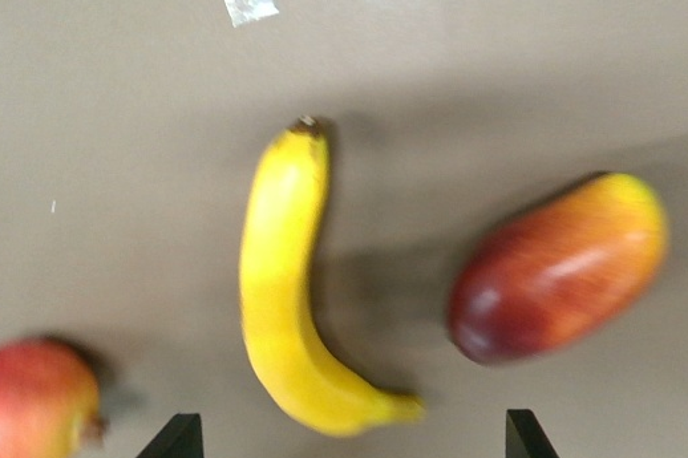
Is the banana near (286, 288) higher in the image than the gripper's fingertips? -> Yes.
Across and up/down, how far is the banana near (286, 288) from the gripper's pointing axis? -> The in-plane displacement from the gripper axis to the banana near (286, 288) amounts to 4.2 centimetres left and 2.3 centimetres up.
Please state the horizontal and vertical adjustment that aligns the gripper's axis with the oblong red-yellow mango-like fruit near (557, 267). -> The alignment correction needed for the oblong red-yellow mango-like fruit near (557, 267) in the gripper frame is 8.8 centimetres right and 3.8 centimetres up.
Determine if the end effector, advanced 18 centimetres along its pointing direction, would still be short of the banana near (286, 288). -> No.
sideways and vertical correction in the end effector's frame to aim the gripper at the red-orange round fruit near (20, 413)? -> To center the red-orange round fruit near (20, 413) on the tool axis, the gripper moves 18.4 centimetres left and 4.4 centimetres down.
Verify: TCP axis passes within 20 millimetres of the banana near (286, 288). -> No.
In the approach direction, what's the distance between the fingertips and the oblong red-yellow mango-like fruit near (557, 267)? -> The oblong red-yellow mango-like fruit near (557, 267): 7.7 centimetres.
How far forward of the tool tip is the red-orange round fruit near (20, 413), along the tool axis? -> 10.1 centimetres forward.
